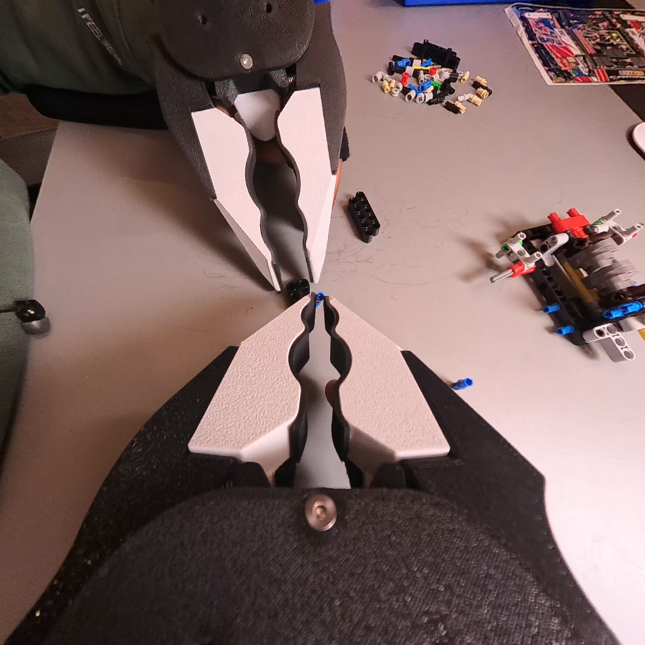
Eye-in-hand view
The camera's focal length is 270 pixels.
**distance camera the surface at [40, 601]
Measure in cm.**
Maybe 4cm.

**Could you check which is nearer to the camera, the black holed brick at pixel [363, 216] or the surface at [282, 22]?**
The surface at [282, 22], I think.

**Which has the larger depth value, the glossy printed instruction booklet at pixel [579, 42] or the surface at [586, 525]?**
Looks like the glossy printed instruction booklet at pixel [579, 42].

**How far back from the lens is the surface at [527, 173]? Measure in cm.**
24cm or so.

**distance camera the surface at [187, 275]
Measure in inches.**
The camera is 8in from the surface at [187, 275].

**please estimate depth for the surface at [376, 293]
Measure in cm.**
That's 19cm.

